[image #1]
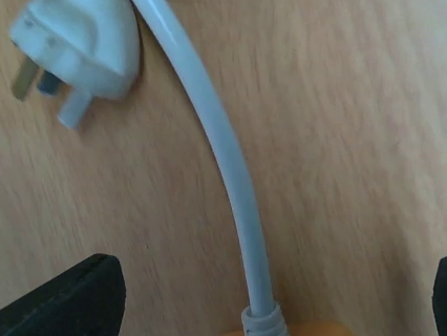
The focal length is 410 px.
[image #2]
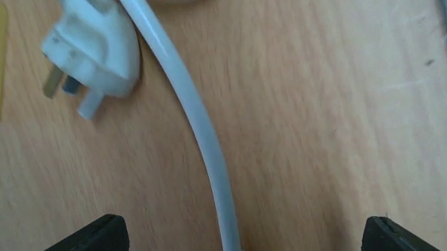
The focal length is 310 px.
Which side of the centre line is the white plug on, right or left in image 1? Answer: left
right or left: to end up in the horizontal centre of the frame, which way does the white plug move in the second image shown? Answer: right
